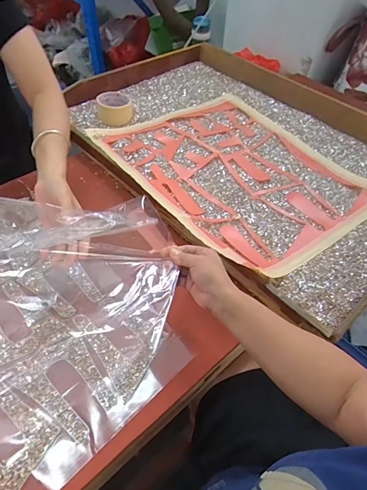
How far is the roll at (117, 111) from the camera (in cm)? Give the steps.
Edges: (97, 109), (133, 109)
Actual size: about 9.8 cm
Size in the image = 133 - 97 = 36 px
Focal length: about 340 px
Depth = focal length * actual size / size in the image = 340 * 9.8 / 36 = 92.6 cm
